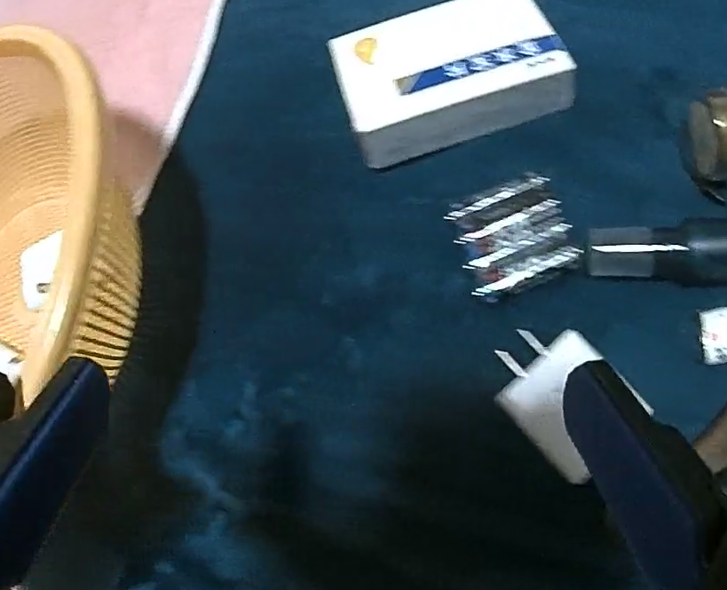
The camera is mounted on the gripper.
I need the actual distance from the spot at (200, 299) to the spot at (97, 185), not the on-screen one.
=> 9.9 centimeters.
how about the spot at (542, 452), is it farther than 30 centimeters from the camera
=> Nope.
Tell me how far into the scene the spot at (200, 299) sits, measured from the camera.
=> 26.9 centimeters.
